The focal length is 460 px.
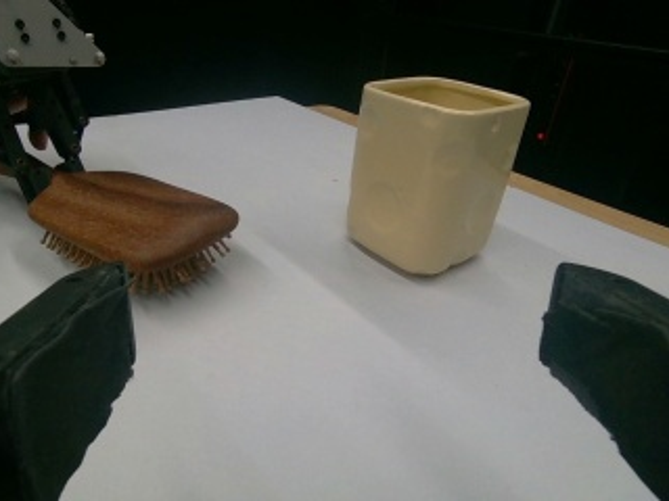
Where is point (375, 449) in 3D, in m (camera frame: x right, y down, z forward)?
(0.017, 0.083, 0.191)

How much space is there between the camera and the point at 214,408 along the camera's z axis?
199mm

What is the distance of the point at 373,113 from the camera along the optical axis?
27.7 cm

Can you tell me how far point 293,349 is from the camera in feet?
0.775

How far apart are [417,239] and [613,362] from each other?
0.209 metres

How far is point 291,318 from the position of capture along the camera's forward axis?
0.845 feet

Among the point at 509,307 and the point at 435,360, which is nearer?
the point at 435,360

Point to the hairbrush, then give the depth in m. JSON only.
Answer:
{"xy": [132, 218], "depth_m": 0.259}

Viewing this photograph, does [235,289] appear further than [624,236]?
No

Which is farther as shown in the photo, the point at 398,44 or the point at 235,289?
the point at 398,44

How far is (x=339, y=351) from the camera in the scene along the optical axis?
239mm

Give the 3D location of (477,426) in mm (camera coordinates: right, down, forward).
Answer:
(63, 79, 208)

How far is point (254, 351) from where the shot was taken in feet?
0.757

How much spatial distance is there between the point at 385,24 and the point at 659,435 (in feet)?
4.955

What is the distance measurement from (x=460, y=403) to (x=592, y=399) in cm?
14.4

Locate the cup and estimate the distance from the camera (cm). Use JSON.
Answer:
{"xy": [435, 174], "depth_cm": 26.0}

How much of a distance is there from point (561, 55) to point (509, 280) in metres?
0.967

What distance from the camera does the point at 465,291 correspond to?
0.300 meters

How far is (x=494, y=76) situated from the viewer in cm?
148.3
